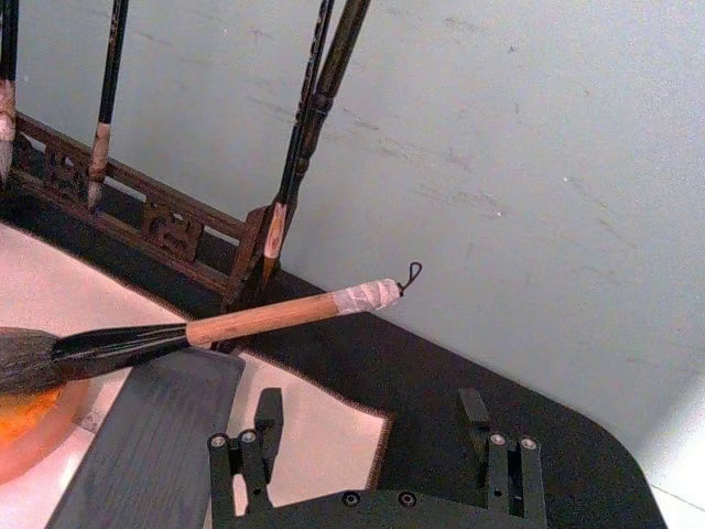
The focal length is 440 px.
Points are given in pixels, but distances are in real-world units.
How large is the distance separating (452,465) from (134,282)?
0.30 meters

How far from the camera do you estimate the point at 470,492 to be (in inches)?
12.38

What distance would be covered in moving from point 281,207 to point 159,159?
28.9 cm

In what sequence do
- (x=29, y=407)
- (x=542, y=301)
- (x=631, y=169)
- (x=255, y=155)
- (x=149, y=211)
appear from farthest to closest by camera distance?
(x=255, y=155)
(x=542, y=301)
(x=631, y=169)
(x=149, y=211)
(x=29, y=407)

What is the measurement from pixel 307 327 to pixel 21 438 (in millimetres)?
232

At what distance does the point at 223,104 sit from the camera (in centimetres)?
44.9

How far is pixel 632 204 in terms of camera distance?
381mm

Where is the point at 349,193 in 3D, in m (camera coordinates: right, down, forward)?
(0.000, -0.073, 0.446)

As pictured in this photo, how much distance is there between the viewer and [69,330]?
1.009ft

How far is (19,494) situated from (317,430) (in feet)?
0.56

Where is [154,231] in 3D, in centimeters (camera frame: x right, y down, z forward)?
(-14.7, -2.5, 32.6)

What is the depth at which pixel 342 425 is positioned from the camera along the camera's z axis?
31.9 centimetres

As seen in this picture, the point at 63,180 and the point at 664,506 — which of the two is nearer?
the point at 63,180

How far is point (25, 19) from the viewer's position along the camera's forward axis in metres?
0.48

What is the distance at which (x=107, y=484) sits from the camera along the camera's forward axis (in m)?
0.19

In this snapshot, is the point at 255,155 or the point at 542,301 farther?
the point at 255,155

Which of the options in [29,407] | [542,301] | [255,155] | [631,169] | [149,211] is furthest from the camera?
[255,155]

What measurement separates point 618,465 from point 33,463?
17.67 inches

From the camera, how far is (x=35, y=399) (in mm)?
231

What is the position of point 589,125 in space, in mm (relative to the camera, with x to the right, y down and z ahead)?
(205, -120, 368)

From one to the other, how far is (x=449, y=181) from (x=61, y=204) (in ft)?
1.09

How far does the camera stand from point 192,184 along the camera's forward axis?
492mm

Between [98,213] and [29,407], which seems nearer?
[29,407]
